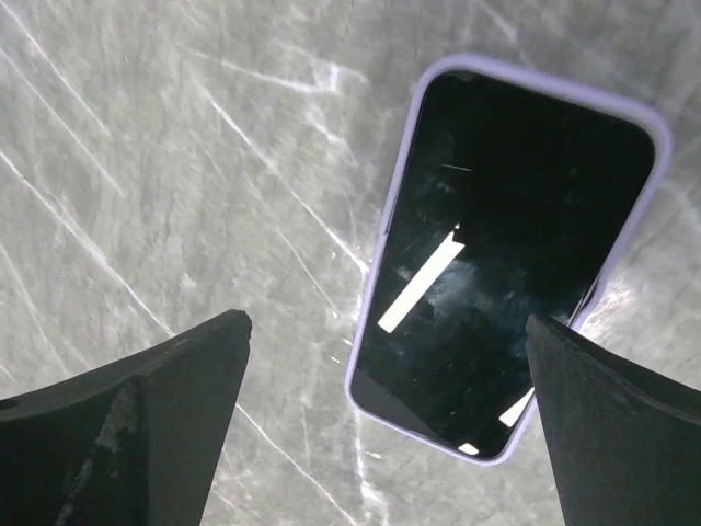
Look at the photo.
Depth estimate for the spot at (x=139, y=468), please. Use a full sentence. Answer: From the lens, the spot at (x=139, y=468) is about 94 millimetres away.
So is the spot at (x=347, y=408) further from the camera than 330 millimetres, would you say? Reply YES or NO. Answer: NO.
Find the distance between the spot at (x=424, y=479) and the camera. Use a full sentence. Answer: The depth at the spot at (x=424, y=479) is 232 millimetres.
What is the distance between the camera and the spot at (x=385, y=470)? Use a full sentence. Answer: The depth of the spot at (x=385, y=470) is 240 millimetres.
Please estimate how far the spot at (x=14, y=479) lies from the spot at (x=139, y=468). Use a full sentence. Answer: The direct distance between the spot at (x=14, y=479) and the spot at (x=139, y=468) works out to 30 millimetres.
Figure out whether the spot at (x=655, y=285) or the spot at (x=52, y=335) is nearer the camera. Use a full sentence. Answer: Between the spot at (x=655, y=285) and the spot at (x=52, y=335), the nearer to the camera turns out to be the spot at (x=655, y=285).
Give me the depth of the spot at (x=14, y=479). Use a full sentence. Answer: The distance from the camera to the spot at (x=14, y=479) is 66 millimetres.
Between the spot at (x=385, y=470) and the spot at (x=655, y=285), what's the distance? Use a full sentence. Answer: Measured point to point, the spot at (x=385, y=470) and the spot at (x=655, y=285) are 158 millimetres apart.
